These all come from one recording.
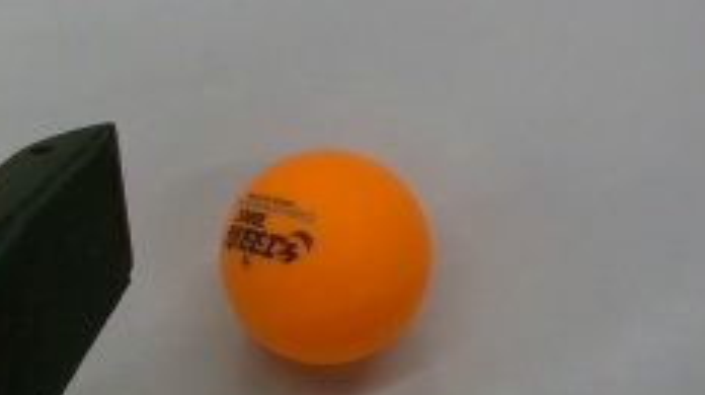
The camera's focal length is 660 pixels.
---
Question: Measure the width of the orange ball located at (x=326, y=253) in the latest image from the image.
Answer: 3.8 centimetres

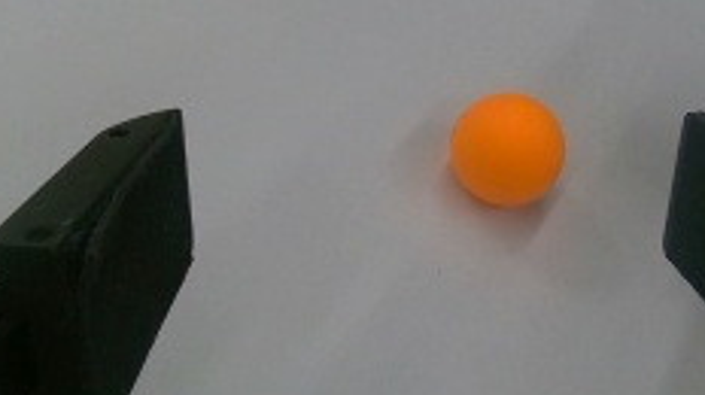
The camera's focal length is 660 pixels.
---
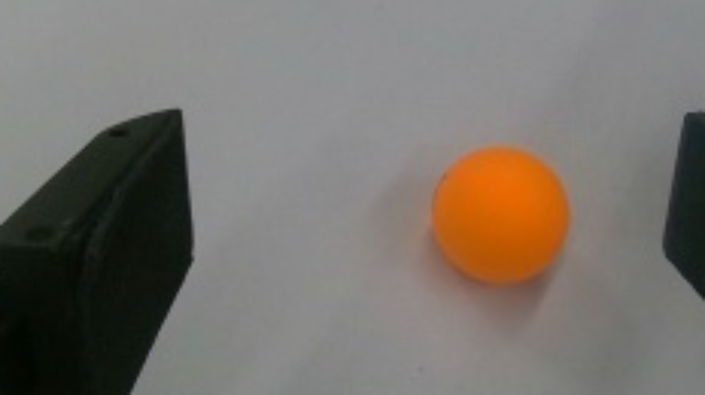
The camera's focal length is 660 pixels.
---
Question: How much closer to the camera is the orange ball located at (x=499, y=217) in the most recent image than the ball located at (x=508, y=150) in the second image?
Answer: 3.9 centimetres

